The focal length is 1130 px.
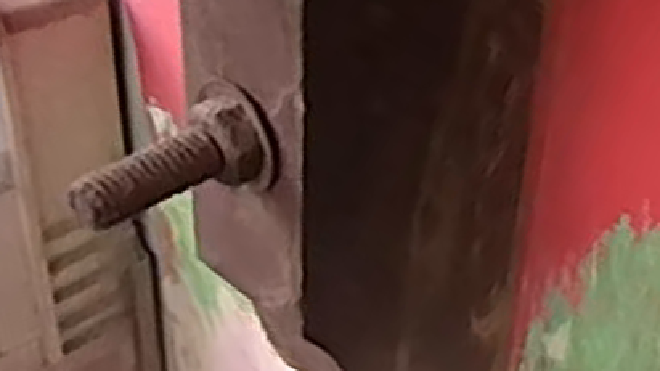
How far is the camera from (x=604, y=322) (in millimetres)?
352

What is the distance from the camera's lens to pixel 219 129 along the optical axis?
0.267m

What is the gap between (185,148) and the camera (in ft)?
0.874

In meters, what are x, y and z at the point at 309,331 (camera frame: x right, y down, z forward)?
(-0.005, 0.039, 0.304)

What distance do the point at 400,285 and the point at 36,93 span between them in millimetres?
253

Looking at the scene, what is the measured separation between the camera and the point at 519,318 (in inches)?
15.01

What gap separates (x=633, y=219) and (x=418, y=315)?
70 millimetres

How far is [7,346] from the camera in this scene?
1.927ft

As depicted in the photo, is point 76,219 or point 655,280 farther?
point 76,219

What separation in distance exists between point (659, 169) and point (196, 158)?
0.130 metres

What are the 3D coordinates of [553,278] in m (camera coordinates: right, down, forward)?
(0.072, 0.030, 0.363)

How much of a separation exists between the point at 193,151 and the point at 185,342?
0.378m

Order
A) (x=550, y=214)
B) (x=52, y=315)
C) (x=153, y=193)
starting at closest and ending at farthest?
(x=153, y=193), (x=550, y=214), (x=52, y=315)

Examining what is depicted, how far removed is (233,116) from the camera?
0.269 meters

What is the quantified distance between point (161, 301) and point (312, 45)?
1.308 feet

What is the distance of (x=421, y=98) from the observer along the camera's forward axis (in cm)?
28.5

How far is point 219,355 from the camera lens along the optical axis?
23.64 inches

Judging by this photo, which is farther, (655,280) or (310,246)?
(655,280)

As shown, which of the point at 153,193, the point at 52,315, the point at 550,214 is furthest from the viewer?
the point at 52,315

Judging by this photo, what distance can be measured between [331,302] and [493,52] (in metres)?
0.079

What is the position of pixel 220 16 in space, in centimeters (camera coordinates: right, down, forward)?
(-2.5, -3.9, 26.5)

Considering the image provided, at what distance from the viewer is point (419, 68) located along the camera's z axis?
10.97 inches

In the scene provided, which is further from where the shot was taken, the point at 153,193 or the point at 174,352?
the point at 174,352
